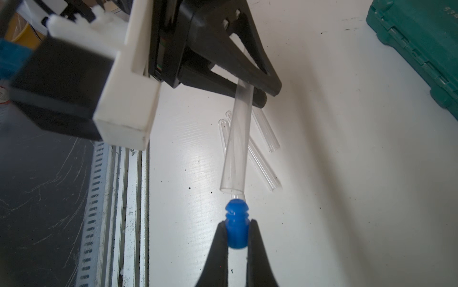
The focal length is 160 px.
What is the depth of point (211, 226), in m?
0.24
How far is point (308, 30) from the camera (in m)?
0.32
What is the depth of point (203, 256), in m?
0.23
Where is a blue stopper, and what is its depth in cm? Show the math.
Pixel: (235, 213)
Edge pixels: (225, 223), (249, 223)
Size in pixels = 249 - 225 = 24 px
Real size ≈ 1.3 cm
Distance from the camera = focal length × real size / size in pixels = 160 × 1.3 / 24 = 8.7 cm
